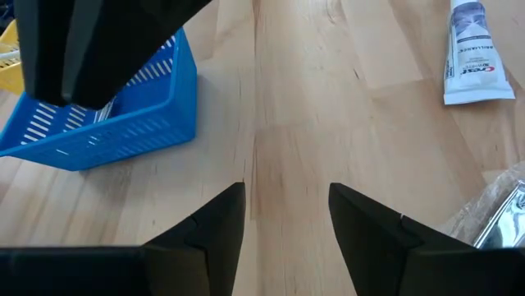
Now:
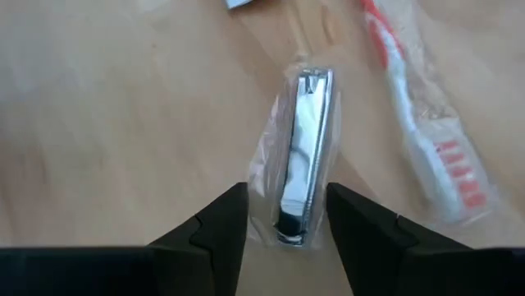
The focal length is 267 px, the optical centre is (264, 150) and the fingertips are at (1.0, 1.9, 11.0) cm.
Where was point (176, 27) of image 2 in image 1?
[393, 108]
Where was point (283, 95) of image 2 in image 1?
[485, 196]
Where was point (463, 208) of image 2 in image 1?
out of view
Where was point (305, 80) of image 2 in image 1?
[522, 194]
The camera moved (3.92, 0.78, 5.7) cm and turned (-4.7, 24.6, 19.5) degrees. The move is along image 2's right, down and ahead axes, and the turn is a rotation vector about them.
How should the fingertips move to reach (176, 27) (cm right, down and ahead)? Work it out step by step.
Match in image 1: (393, 108)
Lens distortion: small
Without the rotation = (393, 108) rotated by (4.7, -24.6, -19.5) degrees = (250, 71)
Shift in x = 250 - 176 = 74 px
Pixels from centre = 250 - 264 = -14 px
Depth = (focal length * move right - pixels from centre * move ahead) / shift = (267 * 3.92 - (-14) * 5.7) / 74 = (1046.64 - (-79.8)) / 74 = 1126.44 / 74 = 15.2 cm
Right of the camera = (x - centre x) * depth / focal length = (176 - 264) * 15.2 / 267 = -5.0 cm
Down from the camera = (y - centre y) * depth / focal length = (27 - 150) * 15.2 / 267 = -7.0 cm
Offset = (right, down, depth) - fingertips = (-5.0, -7.0, 15.2) - (1.0, 1.9, 11.0) = (-6.0, -8.9, 4.2) cm
Between the fingers? no
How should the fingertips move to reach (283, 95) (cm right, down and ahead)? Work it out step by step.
Match in image 1: (485, 196)
Lens distortion: small
Without the rotation = (485, 196) rotated by (4.7, -24.6, -19.5) degrees = (336, 123)
Shift in x = 336 - 283 = 53 px
Pixels from centre = 336 - 264 = 72 px
Depth = (focal length * move right - pixels from centre * move ahead) / shift = (267 * 3.92 - 72 * 5.7) / 53 = (1046.64 - 410.4) / 53 = 636.24 / 53 = 12.0 cm
Right of the camera = (x - centre x) * depth / focal length = (283 - 264) * 12.0 / 267 = 0.9 cm
Down from the camera = (y - centre y) * depth / focal length = (95 - 150) * 12.0 / 267 = -2.5 cm
Offset = (right, down, depth) - fingertips = (0.9, -2.5, 12.0) - (1.0, 1.9, 11.0) = (-0.1, -4.4, 1.0) cm
Between the fingers? no
